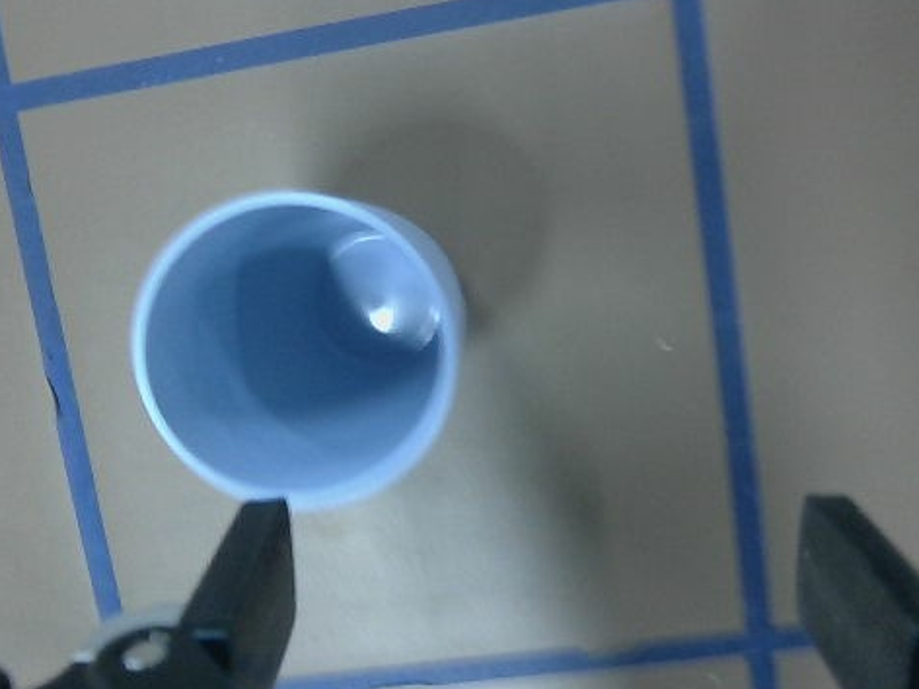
How far ahead of your fingertips is the cup @ 296,329, counting only the way the gripper faces?
Options: 23.8 cm | 14.7 cm | 38.4 cm | 9.1 cm
14.7 cm
Left/right offset of the cup @ 296,329 with respect to the end effector?
Options: left by 7.6 cm | right by 7.6 cm
left by 7.6 cm
